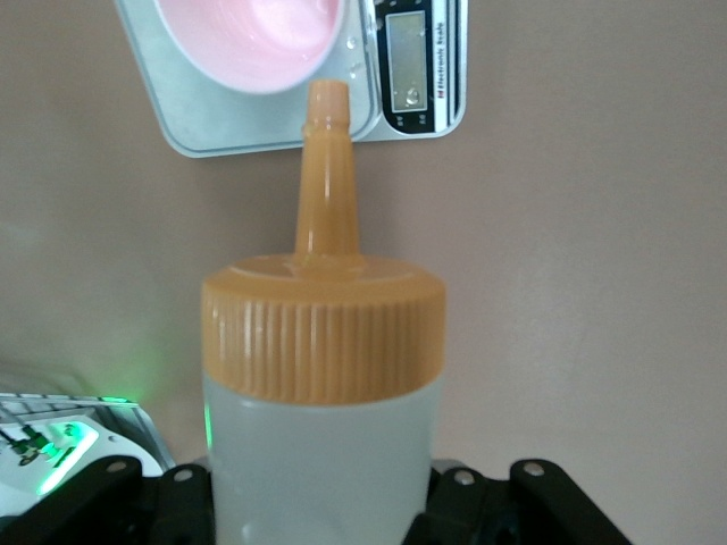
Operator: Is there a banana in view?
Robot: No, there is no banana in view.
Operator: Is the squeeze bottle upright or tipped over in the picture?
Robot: Upright
Operator: how far away is pixel (521,107) from the camera in this shot
Measure in mm. Number only.
Robot: 285
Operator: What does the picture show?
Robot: A robot gripper holds a translucent squeeze bottle with an orange cap, near a digital kitchen scale with a pink container on it.
